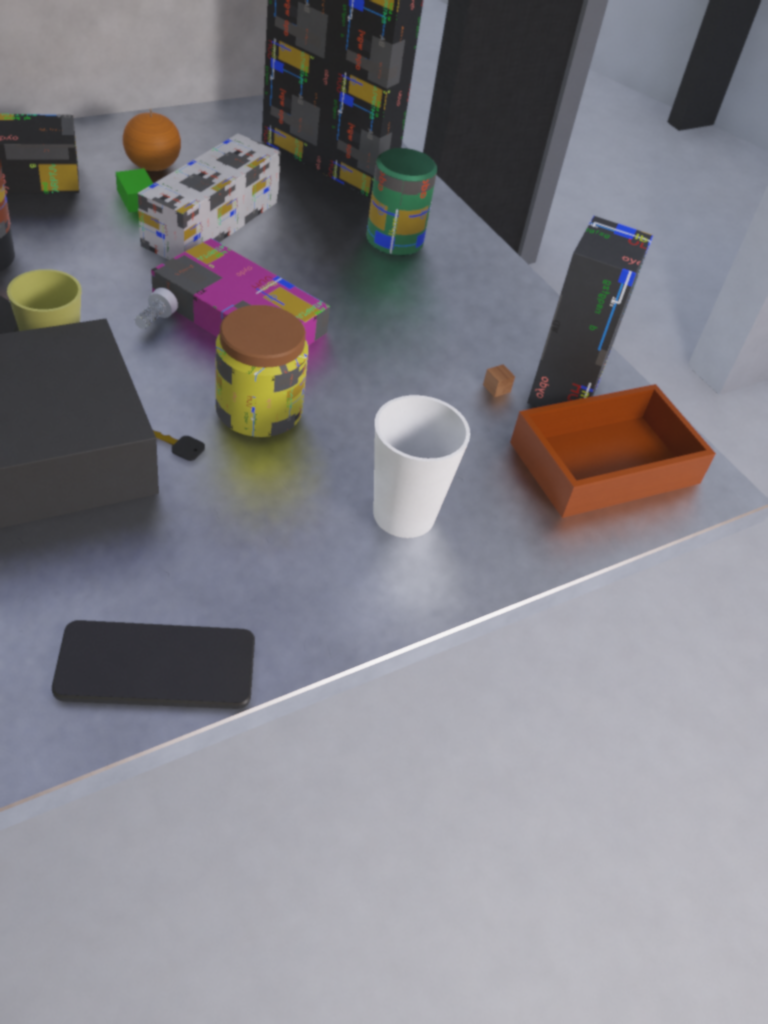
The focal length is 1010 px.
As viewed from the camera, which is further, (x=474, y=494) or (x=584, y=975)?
(x=584, y=975)

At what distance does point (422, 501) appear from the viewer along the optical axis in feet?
2.987

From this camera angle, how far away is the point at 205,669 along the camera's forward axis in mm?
819

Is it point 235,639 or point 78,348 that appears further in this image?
point 78,348

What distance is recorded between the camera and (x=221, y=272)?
1137 mm

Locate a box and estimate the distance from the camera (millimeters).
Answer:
[231,286], 1122 millimeters

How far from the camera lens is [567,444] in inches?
42.10

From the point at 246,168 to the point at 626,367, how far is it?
1.694 feet

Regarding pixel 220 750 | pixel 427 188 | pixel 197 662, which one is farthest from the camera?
pixel 220 750

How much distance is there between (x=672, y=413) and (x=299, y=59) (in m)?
0.676

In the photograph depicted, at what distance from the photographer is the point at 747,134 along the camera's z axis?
10.469 ft

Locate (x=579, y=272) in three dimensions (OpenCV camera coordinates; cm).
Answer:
(18.9, -23.2, 98.2)

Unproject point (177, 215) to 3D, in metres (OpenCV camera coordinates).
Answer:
(-0.235, -0.337, 1.154)

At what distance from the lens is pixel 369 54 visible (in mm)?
1236

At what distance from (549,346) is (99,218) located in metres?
0.587

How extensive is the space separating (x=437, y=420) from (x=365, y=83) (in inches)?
22.23

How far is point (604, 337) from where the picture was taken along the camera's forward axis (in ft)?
3.342

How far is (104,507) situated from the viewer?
932 millimetres
